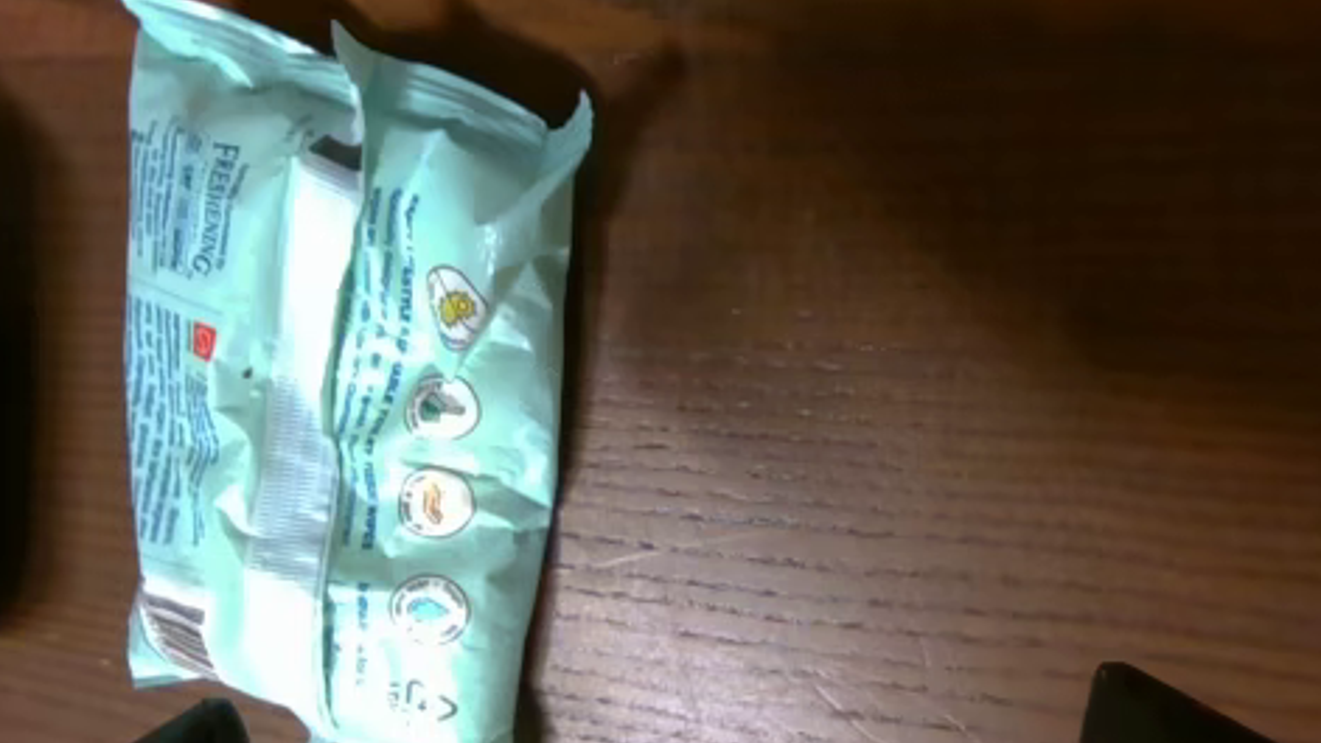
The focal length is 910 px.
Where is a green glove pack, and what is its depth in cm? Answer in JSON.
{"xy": [351, 192], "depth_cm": 13.1}
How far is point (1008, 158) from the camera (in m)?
0.135
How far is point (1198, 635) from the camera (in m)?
0.141
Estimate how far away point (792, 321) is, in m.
0.147
